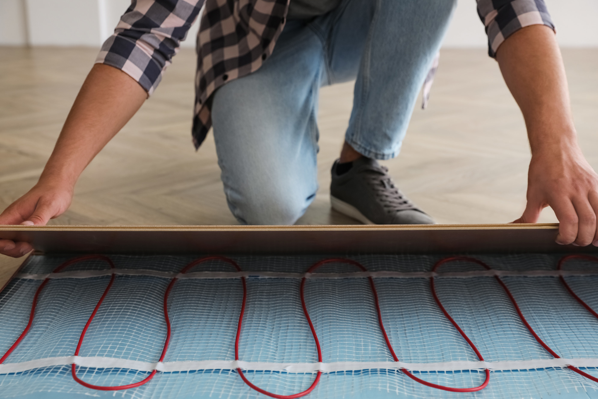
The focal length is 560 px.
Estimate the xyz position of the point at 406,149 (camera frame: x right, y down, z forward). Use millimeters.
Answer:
(314, -147, 1643)

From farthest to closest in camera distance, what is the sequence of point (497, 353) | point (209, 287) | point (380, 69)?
point (380, 69)
point (209, 287)
point (497, 353)

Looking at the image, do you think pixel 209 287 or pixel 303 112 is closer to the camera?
pixel 209 287

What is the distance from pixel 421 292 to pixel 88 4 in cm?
431

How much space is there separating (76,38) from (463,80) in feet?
10.0

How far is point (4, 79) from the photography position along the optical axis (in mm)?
2770

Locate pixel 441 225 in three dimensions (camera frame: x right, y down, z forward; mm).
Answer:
(161, 29, 634)

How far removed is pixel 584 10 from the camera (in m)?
4.56

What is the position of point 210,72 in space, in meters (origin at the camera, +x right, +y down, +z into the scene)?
(-0.17, -0.24, 1.07)

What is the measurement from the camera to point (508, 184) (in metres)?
1.33

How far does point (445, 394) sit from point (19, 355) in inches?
17.9

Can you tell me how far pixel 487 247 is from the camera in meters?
0.80

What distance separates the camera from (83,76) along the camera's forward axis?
292 centimetres

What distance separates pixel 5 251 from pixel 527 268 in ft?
2.30

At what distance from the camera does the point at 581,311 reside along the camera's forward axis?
707mm

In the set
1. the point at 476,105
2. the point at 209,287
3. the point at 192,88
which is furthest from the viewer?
the point at 192,88

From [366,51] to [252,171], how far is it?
0.31 metres

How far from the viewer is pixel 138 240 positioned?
27.9 inches

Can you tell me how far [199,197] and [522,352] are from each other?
79 cm

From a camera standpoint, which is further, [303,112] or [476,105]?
[476,105]

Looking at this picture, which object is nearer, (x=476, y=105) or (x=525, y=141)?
(x=525, y=141)

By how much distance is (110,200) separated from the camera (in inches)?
47.4

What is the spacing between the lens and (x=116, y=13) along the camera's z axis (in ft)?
14.6
